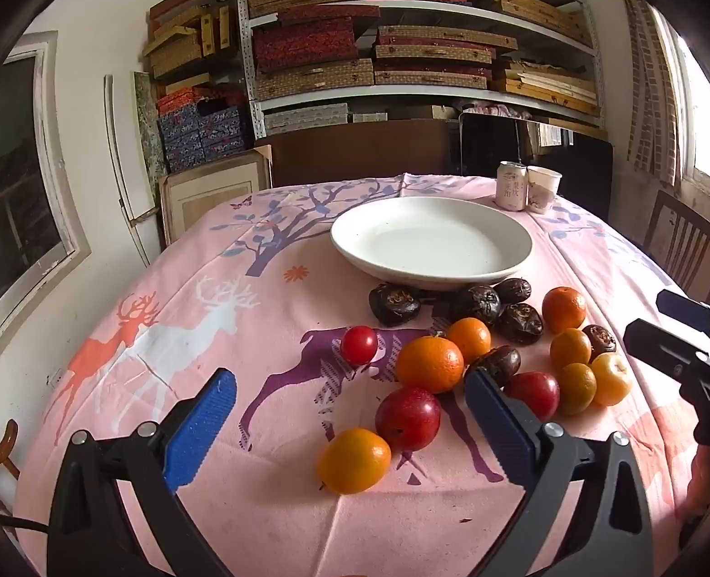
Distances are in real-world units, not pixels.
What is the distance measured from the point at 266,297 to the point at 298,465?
0.194 meters

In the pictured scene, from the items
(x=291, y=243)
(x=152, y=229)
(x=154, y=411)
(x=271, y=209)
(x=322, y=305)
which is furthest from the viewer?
(x=152, y=229)

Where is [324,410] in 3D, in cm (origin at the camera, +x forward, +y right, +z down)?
(18.2, -2.1, 8.5)

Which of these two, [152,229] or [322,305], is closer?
[322,305]

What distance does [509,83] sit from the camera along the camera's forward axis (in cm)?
87.6

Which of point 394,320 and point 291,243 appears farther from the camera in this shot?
point 291,243

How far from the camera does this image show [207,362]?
8.73 inches

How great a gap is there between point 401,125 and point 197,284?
1.130 metres

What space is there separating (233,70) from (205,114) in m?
0.509

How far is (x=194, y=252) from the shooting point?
1.340 feet

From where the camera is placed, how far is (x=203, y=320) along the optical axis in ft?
0.880

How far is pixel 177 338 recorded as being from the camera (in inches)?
9.63

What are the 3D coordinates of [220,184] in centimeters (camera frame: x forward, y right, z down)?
(116.6, -64.3, -50.5)

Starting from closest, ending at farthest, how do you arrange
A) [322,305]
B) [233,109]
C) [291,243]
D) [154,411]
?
[154,411] → [322,305] → [291,243] → [233,109]

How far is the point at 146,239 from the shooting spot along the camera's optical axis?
3.813ft

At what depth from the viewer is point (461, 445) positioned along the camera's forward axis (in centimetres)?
14.8

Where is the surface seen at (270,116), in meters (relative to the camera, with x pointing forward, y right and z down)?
(1.111, -0.398, -0.823)

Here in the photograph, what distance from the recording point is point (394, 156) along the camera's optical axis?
3.791ft

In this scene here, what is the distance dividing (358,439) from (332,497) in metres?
0.044

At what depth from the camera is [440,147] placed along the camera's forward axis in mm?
1116

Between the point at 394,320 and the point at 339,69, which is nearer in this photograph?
the point at 394,320

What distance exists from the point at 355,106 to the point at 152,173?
3.731 feet

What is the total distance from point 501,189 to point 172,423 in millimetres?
574
